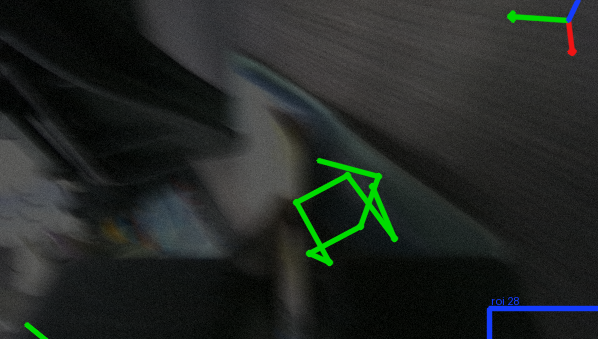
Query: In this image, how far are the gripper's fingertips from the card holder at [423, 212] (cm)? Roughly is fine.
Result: Roughly 7 centimeters
